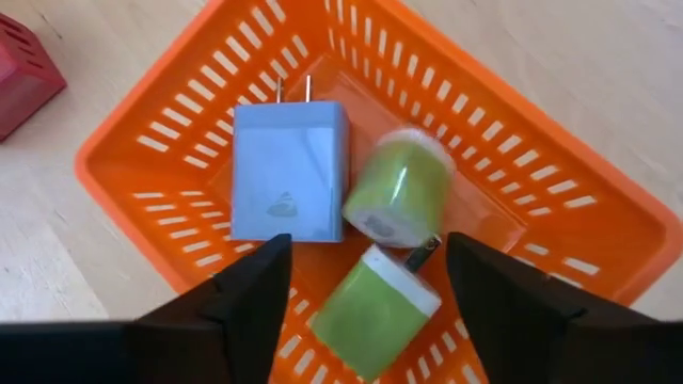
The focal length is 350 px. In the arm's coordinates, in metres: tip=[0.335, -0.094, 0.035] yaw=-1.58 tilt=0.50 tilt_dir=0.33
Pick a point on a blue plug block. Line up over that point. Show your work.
Blue plug block: pixel (290, 172)
Going straight down, the gripper lands at: (376, 246)
Gap right in the image ≈ -0.032 m
Gap up in the image ≈ 0.027 m
Image right, in the arm's axes = (cos(yaw), sin(yaw)) = (cos(-1.58), sin(-1.58)) = (-0.009, -1.000)
Image up, in the arm's axes = (-sin(yaw), cos(yaw)) = (1.000, -0.009)
Move = gap right × image right + gap up × image up = -0.032 × (-0.009, -1.000) + 0.027 × (1.000, -0.009) = (0.027, 0.032) m
Goal = tip + move = (0.335, -0.094) + (0.027, 0.032) = (0.362, -0.062) m
Length of the move = √(0.027² + 0.032²) = 0.042 m
Lined up before the move (within 0.02 m)? 0.042 ≥ 0.02, so no
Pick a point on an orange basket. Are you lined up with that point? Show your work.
Orange basket: pixel (555, 228)
Going straight down, the gripper lands at: (376, 246)
Gap right in the image ≈ 0.065 m
Gap up in the image ≈ 0.006 m
Image right, in the arm's axes = (cos(yaw), sin(yaw)) = (cos(-1.58), sin(-1.58)) = (-0.009, -1.000)
Image up, in the arm's axes = (-sin(yaw), cos(yaw)) = (1.000, -0.009)
Move = gap right × image right + gap up × image up = 0.065 × (-0.009, -1.000) + 0.006 × (1.000, -0.009) = (0.005, -0.065) m
Goal = tip + move = (0.335, -0.094) + (0.005, -0.065) = (0.340, -0.159) m
Length of the move = √(0.005² + (-0.065)²) = 0.065 m
Lined up (within 0.02 m)? 0.065 ≥ 0.02, so no
